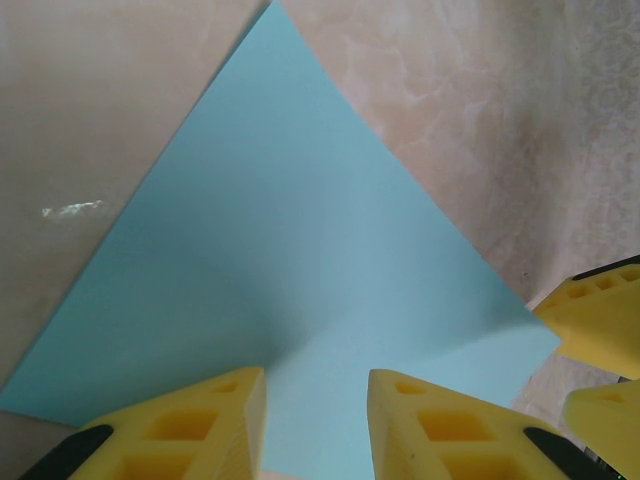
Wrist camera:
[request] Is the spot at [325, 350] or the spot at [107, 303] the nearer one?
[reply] the spot at [107, 303]
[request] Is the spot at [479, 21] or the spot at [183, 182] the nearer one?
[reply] the spot at [183, 182]
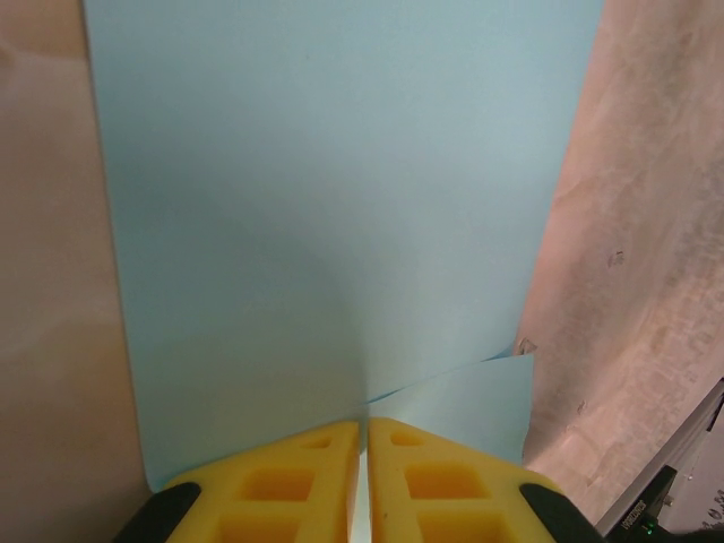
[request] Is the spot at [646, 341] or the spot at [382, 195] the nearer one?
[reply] the spot at [382, 195]
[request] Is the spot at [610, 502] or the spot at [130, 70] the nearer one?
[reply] the spot at [130, 70]
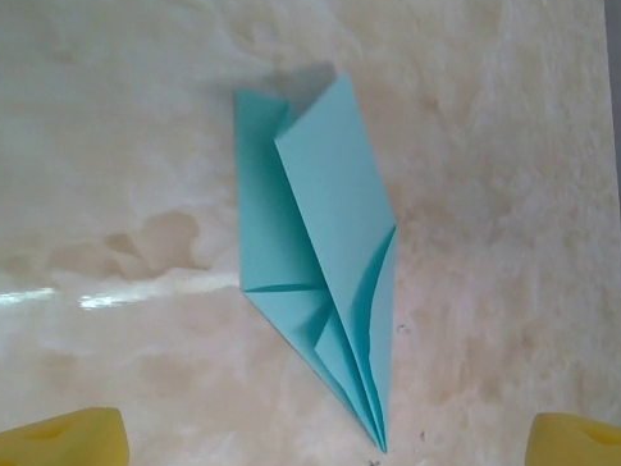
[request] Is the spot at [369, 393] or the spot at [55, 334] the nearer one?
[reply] the spot at [55, 334]
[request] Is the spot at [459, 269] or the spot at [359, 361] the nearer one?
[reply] the spot at [359, 361]
